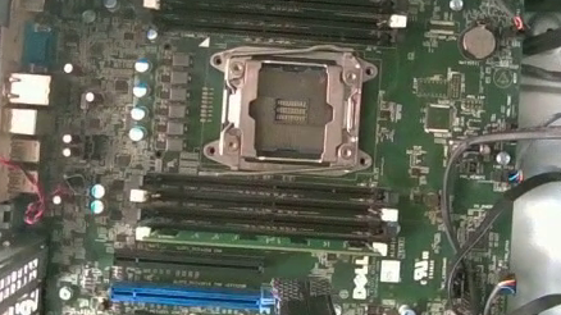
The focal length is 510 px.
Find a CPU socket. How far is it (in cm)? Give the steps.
Location: (290, 117)
Edge pixels: (223, 105), (358, 112)
Size in the image = √((358 - 223)² + (112 - 105)²) = 135 px
Physical size ≈ 8.3 cm
Distance = focal length × physical size / size in the image = 510 × 8.3 / 135 = 31.4 cm
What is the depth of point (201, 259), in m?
0.302
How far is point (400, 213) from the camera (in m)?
0.311
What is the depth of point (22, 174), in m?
0.293
